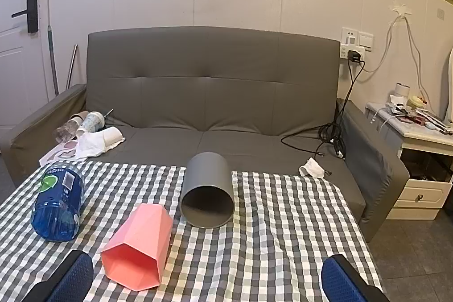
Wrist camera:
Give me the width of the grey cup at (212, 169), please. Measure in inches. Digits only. 2.6
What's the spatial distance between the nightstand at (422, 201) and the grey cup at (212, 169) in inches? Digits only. 49.8
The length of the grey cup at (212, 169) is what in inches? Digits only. 4.4
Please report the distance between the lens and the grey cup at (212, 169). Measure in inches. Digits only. 14.7
